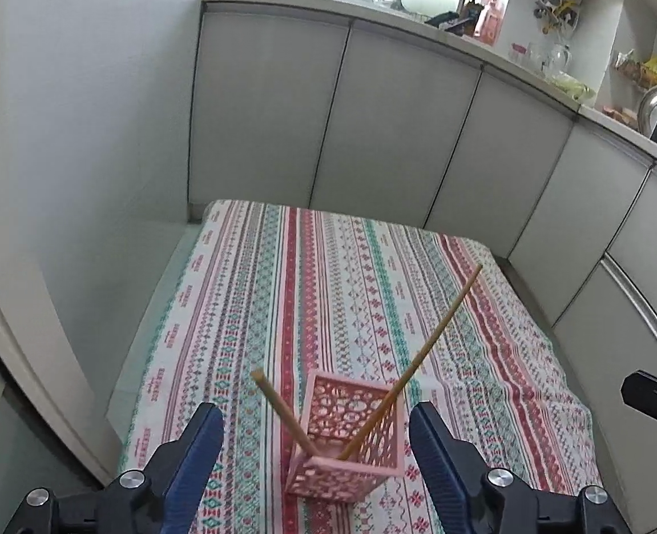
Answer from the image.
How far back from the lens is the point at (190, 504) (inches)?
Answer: 2.7
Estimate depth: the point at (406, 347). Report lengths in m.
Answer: 0.454
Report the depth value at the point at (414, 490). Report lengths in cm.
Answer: 28.9
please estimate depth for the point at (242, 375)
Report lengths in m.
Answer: 0.355
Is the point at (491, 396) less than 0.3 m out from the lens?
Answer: no
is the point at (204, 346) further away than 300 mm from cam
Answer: yes
